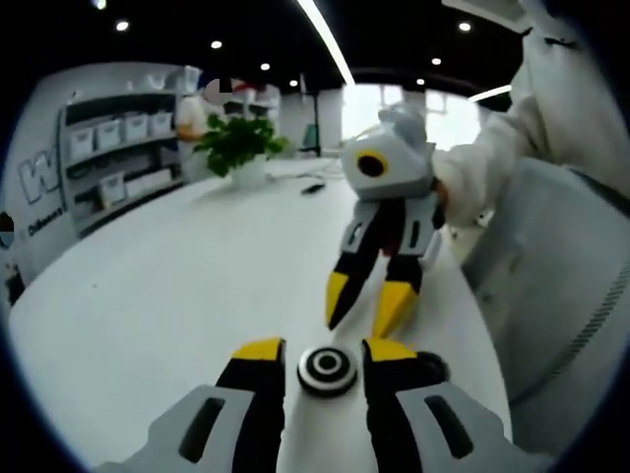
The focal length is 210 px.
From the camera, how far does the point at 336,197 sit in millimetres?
570

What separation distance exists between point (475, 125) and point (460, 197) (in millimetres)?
5542

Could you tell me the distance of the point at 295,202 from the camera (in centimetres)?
54.0

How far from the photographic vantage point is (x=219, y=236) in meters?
0.373

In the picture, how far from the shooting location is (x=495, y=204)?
221 mm

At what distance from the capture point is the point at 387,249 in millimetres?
210

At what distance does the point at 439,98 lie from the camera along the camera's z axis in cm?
353.2

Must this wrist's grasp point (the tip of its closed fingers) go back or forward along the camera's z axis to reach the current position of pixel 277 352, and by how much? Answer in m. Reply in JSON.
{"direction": "back", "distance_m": 0.023}

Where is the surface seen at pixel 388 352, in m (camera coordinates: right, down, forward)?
(0.033, 0.054, 0.088)

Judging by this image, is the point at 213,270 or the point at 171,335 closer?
the point at 171,335

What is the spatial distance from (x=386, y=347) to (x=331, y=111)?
5343 millimetres

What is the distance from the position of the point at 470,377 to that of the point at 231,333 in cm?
21.9

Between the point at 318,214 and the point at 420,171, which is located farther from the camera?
the point at 318,214

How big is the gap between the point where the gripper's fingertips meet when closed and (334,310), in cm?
5.1

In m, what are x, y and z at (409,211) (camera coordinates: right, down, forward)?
(0.077, -0.026, 0.170)

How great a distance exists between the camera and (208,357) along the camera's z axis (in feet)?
0.480

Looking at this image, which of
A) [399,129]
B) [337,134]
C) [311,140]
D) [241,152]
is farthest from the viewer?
[337,134]

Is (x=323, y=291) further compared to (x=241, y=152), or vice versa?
(x=241, y=152)

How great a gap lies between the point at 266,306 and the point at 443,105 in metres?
5.570

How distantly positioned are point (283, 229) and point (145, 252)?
11.97 inches

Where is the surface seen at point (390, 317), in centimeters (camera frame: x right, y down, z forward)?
(4.8, 5.3, 13.2)

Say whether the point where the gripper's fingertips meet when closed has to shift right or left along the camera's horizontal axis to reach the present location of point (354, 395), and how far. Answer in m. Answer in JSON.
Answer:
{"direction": "right", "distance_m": 0.022}

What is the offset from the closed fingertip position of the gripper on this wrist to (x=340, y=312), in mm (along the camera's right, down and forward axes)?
(13, 2, 54)

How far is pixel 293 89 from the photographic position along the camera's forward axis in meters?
4.088

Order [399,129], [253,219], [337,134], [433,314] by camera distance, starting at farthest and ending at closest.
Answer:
[337,134], [253,219], [433,314], [399,129]

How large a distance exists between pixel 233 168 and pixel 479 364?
0.839 meters

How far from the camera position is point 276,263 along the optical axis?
0.935 ft
